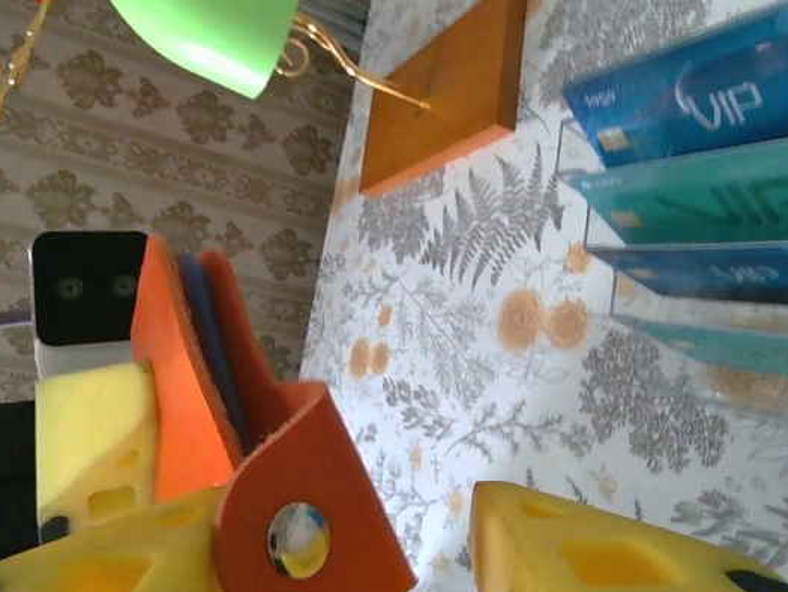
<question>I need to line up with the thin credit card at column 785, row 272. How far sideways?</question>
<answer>Right: 14.0 cm.</answer>
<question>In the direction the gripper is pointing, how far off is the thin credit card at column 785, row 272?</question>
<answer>10.1 cm.</answer>
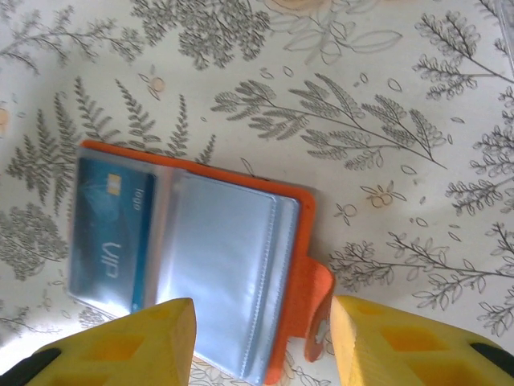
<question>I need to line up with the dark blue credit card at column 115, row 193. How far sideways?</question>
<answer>Left: 8.0 cm.</answer>
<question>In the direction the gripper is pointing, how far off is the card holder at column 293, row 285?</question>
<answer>4.5 cm.</answer>
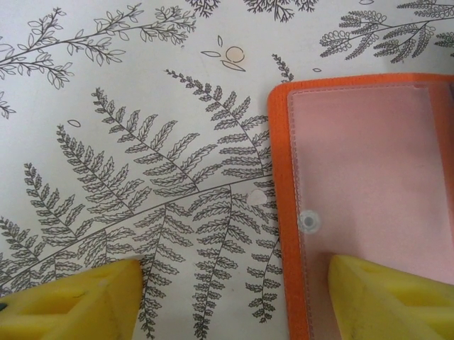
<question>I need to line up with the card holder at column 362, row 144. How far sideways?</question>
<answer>Right: 4.7 cm.</answer>
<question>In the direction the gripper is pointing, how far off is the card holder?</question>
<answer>2.7 cm.</answer>
